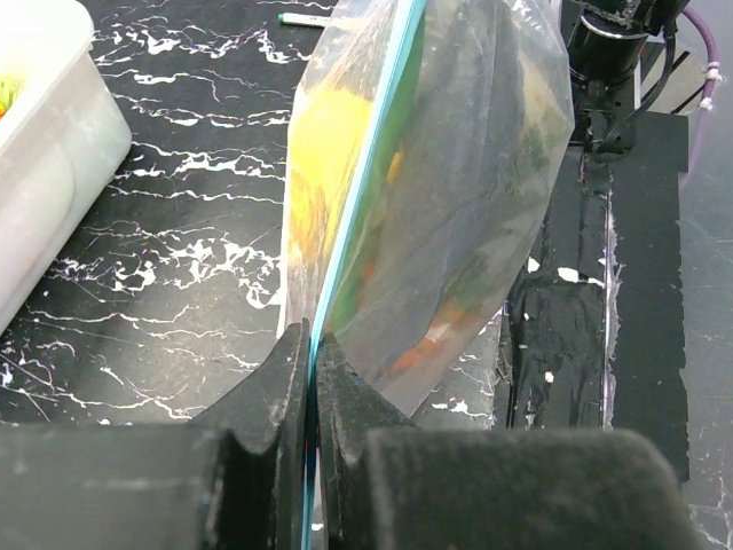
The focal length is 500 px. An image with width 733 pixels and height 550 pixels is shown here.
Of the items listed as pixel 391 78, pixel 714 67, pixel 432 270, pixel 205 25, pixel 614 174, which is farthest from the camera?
pixel 205 25

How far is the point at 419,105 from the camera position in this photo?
0.16 metres

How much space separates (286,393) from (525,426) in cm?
32.6

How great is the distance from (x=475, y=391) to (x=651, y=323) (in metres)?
0.15

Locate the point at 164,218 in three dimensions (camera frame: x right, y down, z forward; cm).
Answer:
(-19.7, -5.5, 46.7)

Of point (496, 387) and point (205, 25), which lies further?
point (205, 25)

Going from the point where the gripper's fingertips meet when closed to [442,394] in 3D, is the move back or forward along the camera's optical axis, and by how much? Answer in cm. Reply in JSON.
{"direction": "forward", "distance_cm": 24.1}

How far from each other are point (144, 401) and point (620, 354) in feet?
1.24

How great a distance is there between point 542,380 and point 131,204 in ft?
1.34

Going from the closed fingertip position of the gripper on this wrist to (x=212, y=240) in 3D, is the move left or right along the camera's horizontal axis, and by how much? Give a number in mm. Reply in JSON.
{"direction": "left", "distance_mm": 128}

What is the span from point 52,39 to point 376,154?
0.42m

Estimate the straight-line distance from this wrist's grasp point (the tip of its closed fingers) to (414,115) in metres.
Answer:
0.08

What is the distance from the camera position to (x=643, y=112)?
0.45 metres

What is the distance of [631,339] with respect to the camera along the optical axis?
1.310 ft

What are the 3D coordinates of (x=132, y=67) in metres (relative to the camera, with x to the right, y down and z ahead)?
(-0.274, -0.244, 0.554)

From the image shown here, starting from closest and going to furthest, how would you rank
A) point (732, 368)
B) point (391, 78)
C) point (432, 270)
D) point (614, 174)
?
point (391, 78), point (432, 270), point (732, 368), point (614, 174)

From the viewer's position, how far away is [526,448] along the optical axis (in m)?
0.04

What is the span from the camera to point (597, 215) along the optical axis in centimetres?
44.6

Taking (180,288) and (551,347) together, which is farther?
(180,288)

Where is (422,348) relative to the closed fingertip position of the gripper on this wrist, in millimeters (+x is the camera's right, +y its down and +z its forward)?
(38, 9, 49)

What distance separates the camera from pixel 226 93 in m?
0.53

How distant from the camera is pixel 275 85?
52.9 cm

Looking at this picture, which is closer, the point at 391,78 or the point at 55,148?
the point at 391,78

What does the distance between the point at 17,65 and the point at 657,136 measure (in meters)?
0.64

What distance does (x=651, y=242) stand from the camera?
0.43 meters

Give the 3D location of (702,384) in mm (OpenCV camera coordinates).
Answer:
(246, 81, 385)

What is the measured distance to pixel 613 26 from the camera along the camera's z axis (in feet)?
1.40
